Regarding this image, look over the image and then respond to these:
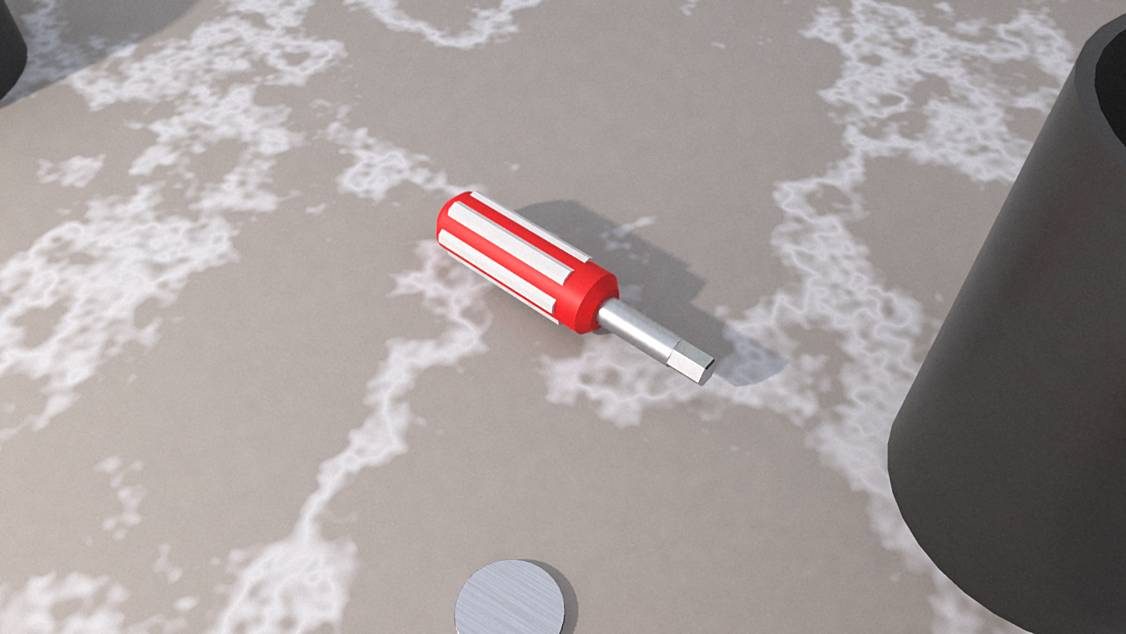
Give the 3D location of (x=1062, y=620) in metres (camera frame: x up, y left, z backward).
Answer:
(-0.062, -0.102, -0.182)

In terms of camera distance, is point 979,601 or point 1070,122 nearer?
point 1070,122

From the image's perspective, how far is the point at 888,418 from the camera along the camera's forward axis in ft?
0.739

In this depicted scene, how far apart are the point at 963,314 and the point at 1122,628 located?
2.78 inches

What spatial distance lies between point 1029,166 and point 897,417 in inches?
3.20

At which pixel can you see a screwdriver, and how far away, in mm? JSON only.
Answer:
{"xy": [556, 279], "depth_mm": 232}

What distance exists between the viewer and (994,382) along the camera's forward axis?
165 mm

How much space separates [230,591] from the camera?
0.636 ft

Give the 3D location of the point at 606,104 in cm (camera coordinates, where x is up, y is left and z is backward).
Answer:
(7.4, -1.5, -31.2)

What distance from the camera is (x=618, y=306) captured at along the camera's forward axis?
23.1 centimetres

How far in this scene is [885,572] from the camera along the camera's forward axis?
19.8 cm

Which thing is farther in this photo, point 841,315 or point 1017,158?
point 1017,158

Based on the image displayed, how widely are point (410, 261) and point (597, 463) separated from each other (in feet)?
0.284

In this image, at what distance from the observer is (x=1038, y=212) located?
5.83 inches

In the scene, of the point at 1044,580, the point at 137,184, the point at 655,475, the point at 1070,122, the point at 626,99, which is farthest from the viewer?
the point at 626,99

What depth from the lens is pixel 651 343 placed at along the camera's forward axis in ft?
0.737

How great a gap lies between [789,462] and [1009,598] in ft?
0.178

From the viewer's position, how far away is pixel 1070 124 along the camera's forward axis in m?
0.139
